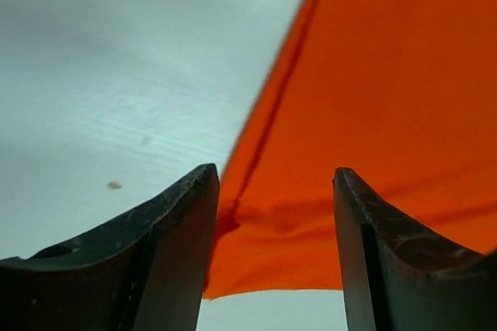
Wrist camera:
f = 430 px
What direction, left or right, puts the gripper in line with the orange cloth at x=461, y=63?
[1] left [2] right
2

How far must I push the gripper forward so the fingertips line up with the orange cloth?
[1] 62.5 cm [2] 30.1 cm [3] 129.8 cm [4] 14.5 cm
4

